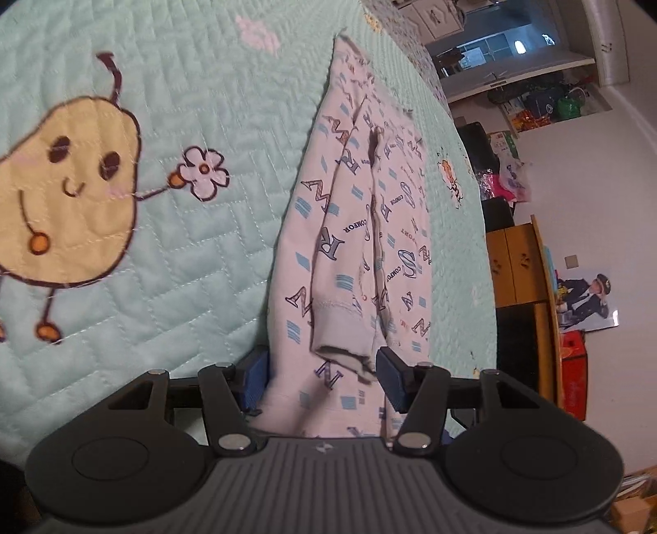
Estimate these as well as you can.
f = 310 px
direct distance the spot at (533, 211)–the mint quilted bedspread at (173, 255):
2285 mm
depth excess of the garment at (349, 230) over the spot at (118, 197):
111 mm
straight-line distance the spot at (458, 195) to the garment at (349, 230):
562 mm
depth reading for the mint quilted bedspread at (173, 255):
121 mm
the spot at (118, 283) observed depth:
99 mm
